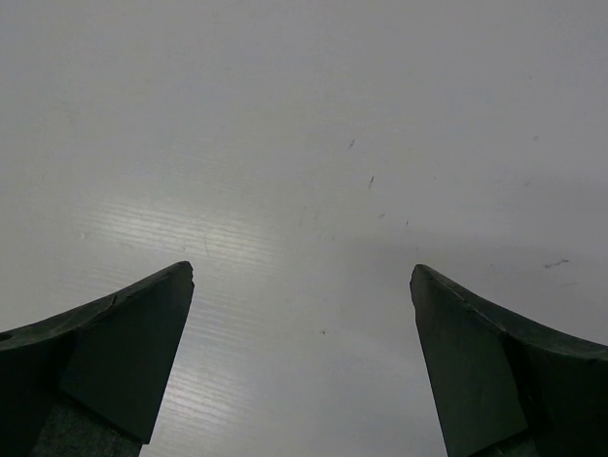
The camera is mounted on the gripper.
**How far is pixel (x=465, y=433) away from pixel (x=250, y=268)?
[A] 36.0 centimeters [B] 22.1 centimeters**
[B] 22.1 centimeters

**What's the distance to pixel (x=250, y=268) from the camera position?
[A] 51.5 centimeters [B] 88.9 centimeters [C] 153.4 centimeters [D] 29.8 centimeters**
[D] 29.8 centimeters

**How much distance separates the camera from pixel (x=465, y=433)?
[A] 9.4 centimeters [B] 14.9 centimeters**
[A] 9.4 centimeters

**Depth reading at pixel (x=486, y=63)?
[A] 60.7 centimeters [B] 31.4 centimeters**
[B] 31.4 centimeters

**which is nearer, pixel (x=531, y=165) or pixel (x=169, y=308)
[A] pixel (x=531, y=165) [B] pixel (x=169, y=308)**
[B] pixel (x=169, y=308)

**Measure pixel (x=226, y=83) to pixel (x=531, y=165), straight line.
[A] 26.2 centimeters [B] 50.3 centimeters**
[A] 26.2 centimeters

**Estimate depth: pixel (x=361, y=282).
[A] 28.7 centimeters [B] 17.1 centimeters [C] 48.0 centimeters**
[A] 28.7 centimeters

